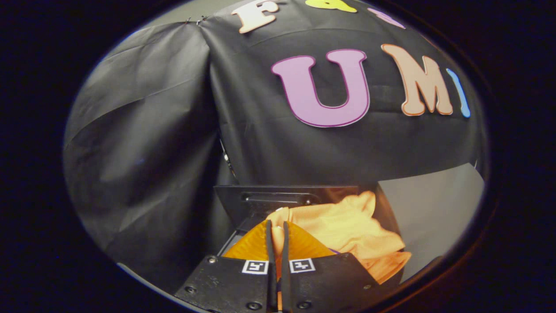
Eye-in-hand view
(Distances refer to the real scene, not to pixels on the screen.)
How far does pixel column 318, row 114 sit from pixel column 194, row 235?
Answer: Approximately 65.4 cm.
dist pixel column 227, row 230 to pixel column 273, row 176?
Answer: Somewhere around 32.8 cm.
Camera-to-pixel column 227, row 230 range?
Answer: About 49.8 cm.
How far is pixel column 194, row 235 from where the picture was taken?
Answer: That's 39.1 cm.
